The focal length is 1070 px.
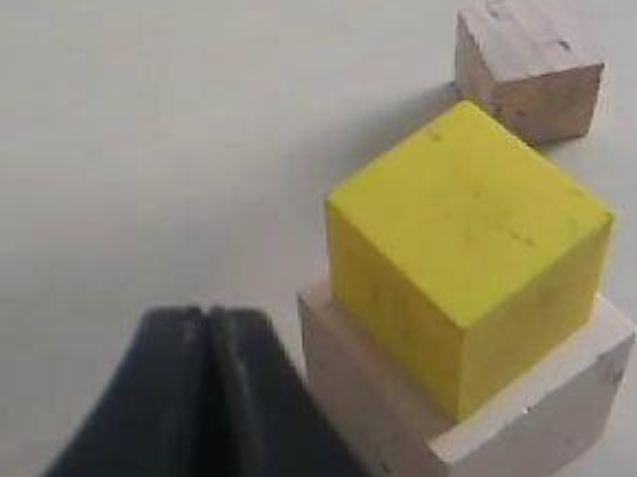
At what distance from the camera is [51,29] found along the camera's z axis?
0.569 meters

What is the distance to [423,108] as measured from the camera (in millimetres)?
528

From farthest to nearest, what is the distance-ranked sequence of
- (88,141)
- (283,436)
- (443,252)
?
(88,141), (443,252), (283,436)

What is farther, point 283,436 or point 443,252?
point 443,252

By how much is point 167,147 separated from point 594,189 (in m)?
0.197

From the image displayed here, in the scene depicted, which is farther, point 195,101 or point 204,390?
point 195,101

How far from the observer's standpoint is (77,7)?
577 mm

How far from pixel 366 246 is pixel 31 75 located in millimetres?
291

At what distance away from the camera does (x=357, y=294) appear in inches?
13.98

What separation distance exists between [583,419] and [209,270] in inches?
6.56

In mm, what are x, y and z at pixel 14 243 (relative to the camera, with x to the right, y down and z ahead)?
(-139, 3, 489)

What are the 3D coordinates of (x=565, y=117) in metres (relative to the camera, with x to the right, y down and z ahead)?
(0.111, -0.056, 0.501)

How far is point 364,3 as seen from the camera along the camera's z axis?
57.1 centimetres

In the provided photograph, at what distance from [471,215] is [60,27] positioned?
12.82 inches

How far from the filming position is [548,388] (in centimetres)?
35.7

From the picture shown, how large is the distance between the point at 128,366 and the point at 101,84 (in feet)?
1.517

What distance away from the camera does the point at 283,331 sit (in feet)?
1.511

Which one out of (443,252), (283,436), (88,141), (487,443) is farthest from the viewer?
(88,141)

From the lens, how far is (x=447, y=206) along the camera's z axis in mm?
326

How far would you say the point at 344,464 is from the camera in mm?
88

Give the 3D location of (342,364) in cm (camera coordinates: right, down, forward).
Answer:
(0.8, 4.2, 38.1)

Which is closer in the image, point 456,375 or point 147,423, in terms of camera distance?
point 147,423

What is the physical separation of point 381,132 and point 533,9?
89 millimetres
